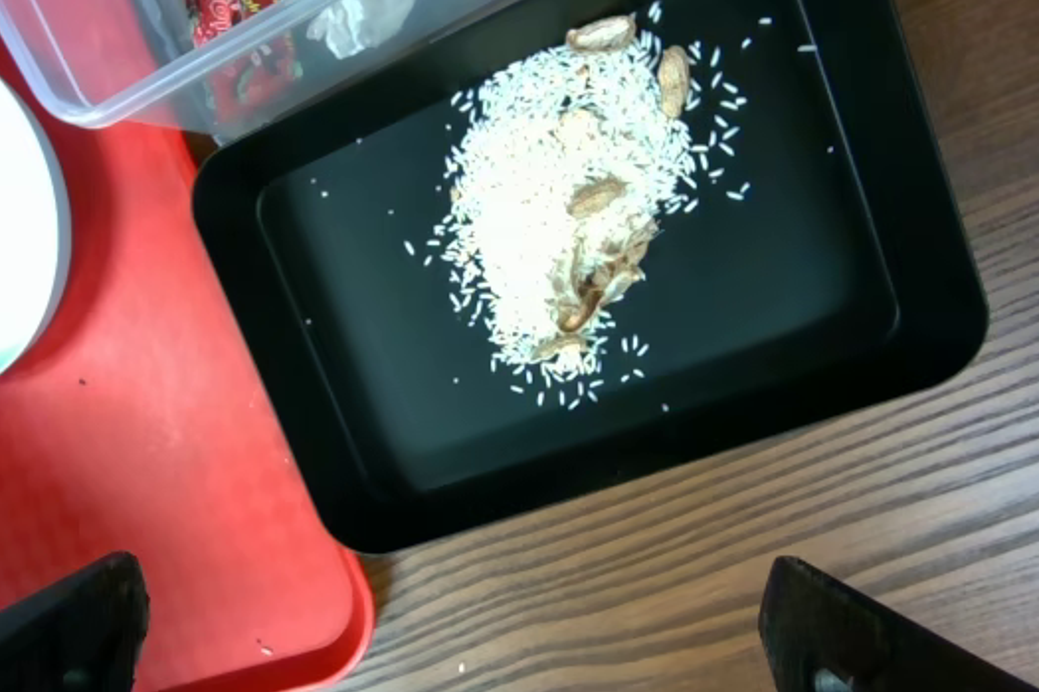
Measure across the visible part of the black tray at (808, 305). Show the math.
Physical size ≈ 27.1 cm
Edge pixels: (247, 342), (929, 129)
Size in pixels = √((929 − 247)² + (342 − 129)²) = 714 px
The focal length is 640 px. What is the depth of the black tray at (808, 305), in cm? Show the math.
Distance from the camera = focal length × physical size ÷ size in pixels = 640 × 27.1 ÷ 714 = 24.3 cm
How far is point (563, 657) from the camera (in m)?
0.32
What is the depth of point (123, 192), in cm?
31.4
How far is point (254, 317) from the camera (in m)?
0.28
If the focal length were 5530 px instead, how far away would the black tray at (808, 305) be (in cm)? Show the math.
Distance from the camera = focal length × physical size ÷ size in pixels = 5530 × 27.1 ÷ 714 = 209.9 cm
